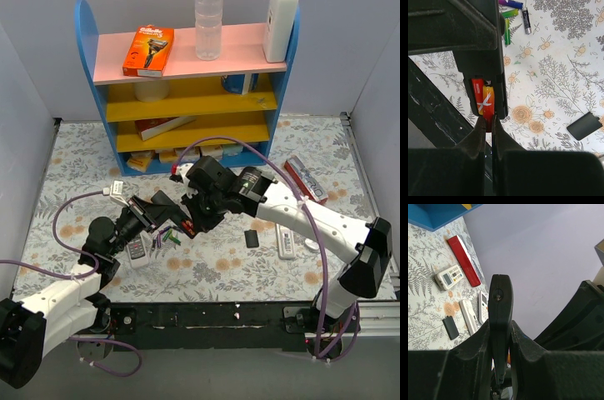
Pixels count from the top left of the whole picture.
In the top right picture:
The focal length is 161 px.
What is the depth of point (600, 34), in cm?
26.6
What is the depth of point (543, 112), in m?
0.329
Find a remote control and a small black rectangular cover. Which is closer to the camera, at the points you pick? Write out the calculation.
Remote control: at (483, 65), depth: about 12.1 cm
Small black rectangular cover: at (583, 126), depth: about 31.5 cm
Compare the depths: 12.1 < 31.5
Closer to the camera: remote control
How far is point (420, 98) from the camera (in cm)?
38.1
